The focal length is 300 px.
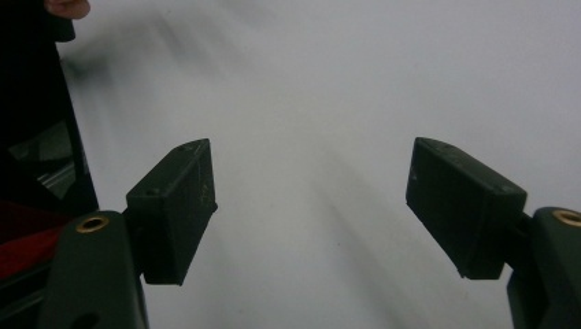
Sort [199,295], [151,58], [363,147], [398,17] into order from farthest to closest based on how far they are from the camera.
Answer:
[151,58]
[398,17]
[363,147]
[199,295]

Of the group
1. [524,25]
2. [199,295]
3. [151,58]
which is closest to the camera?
[199,295]

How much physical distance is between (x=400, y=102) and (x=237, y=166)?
12.0 centimetres

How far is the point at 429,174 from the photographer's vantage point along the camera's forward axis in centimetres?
7.9

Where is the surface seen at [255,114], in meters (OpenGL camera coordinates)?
(-0.026, 0.038, -0.228)

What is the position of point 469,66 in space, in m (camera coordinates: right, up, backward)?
(0.124, 0.068, -0.205)

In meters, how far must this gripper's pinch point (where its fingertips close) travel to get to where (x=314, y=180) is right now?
0.07

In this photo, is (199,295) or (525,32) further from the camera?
(525,32)

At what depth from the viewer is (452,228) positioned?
72 millimetres

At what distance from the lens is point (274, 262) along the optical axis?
0.17 metres

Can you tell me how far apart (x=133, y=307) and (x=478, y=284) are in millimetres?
148

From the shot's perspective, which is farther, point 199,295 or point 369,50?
point 369,50

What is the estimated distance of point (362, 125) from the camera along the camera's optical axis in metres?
0.20

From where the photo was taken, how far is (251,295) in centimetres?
16.0

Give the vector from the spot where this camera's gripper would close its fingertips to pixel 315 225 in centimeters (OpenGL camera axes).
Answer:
(0.6, -2.9, -5.9)

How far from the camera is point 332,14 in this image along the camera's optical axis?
27.0 centimetres

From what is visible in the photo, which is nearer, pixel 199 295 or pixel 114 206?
pixel 199 295

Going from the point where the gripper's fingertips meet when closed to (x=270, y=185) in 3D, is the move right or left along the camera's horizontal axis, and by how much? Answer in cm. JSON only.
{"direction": "left", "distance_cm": 2.1}

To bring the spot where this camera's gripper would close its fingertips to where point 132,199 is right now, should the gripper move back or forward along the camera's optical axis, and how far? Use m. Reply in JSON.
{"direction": "back", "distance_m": 0.043}

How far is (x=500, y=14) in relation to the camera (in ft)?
0.73

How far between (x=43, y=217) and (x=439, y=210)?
31.6 cm

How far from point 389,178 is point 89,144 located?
247 millimetres

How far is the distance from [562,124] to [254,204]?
18.5 cm

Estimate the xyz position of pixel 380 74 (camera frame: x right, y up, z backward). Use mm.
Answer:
(67, 66, -220)

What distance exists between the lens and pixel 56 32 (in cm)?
26.6

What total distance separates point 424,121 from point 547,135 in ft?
0.21

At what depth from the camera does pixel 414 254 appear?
0.15 m
